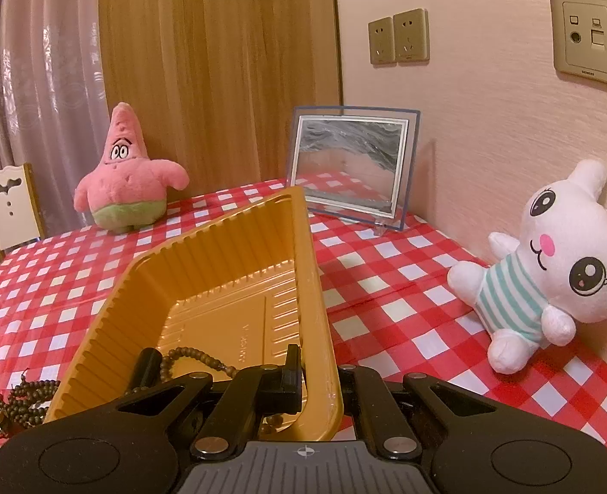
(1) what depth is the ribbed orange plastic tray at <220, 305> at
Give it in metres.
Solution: About 0.308 metres.
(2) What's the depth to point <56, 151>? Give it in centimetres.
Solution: It's about 114.6 centimetres away.
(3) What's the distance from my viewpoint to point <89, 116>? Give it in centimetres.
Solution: Close to 116.9 centimetres.
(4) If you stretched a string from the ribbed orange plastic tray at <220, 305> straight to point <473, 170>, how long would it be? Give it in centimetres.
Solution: Estimated: 34.2 centimetres.
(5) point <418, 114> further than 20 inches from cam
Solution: No
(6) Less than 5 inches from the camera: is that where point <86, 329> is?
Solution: No
